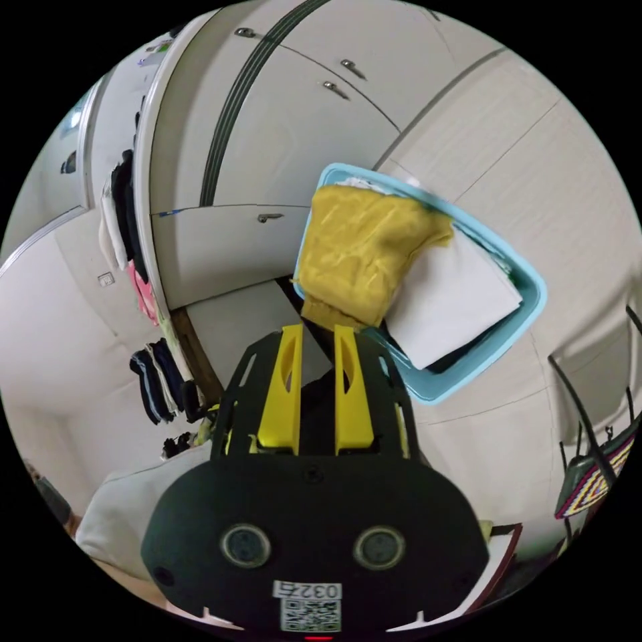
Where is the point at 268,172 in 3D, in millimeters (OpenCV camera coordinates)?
(-105, -316, 300)

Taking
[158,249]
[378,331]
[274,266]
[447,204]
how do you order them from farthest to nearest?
[274,266] → [378,331] → [158,249] → [447,204]

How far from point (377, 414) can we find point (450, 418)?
0.853m

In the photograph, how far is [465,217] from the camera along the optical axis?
0.640ft

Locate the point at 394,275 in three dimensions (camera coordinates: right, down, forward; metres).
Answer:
(0.140, -0.098, 0.328)

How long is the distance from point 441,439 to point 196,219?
46.63 inches

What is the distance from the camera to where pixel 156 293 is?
1.141 ft

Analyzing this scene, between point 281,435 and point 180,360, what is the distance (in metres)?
0.565

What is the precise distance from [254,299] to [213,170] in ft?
1.518

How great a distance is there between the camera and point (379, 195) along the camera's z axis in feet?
0.924

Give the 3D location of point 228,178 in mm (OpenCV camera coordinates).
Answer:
(-170, -277, 262)

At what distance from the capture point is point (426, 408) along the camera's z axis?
0.706 m

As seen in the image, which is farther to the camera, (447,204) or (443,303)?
(443,303)

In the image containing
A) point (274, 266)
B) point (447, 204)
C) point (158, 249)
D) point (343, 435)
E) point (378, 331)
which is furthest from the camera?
point (274, 266)

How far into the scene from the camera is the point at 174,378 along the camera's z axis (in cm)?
58.0

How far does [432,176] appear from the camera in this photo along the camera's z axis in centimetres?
37.8

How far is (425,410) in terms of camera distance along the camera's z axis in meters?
0.715

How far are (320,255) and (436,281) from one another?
238 millimetres

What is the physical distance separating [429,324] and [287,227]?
17.57 inches

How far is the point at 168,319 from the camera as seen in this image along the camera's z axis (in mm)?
460

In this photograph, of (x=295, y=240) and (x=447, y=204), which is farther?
(x=295, y=240)

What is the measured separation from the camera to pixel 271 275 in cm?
68.5

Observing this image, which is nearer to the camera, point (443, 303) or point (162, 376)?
point (443, 303)
